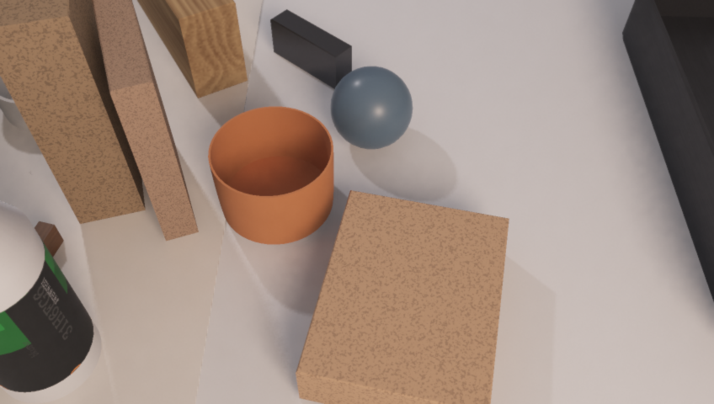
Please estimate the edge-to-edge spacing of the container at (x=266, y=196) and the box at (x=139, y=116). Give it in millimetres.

Roughly 17 millimetres

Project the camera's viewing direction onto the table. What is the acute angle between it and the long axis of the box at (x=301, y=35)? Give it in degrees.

Roughly 49 deg

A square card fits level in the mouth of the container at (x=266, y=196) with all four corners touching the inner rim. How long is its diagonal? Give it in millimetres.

Roughly 73 millimetres

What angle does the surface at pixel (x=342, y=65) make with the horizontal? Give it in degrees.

Roughly 90 deg

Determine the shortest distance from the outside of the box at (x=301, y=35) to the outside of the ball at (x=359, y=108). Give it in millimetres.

Roughly 27 millimetres

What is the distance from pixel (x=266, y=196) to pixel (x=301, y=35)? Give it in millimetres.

Roughly 170 millimetres

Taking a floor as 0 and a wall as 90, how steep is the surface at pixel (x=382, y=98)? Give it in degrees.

Roughly 36 deg

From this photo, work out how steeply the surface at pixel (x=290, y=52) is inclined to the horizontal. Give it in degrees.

Roughly 90 deg

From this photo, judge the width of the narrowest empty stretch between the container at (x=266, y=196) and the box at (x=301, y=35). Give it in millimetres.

Roughly 77 millimetres

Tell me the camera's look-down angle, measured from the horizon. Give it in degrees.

Roughly 52 deg

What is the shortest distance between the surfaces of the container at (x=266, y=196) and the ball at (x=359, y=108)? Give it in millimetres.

Roughly 20 millimetres

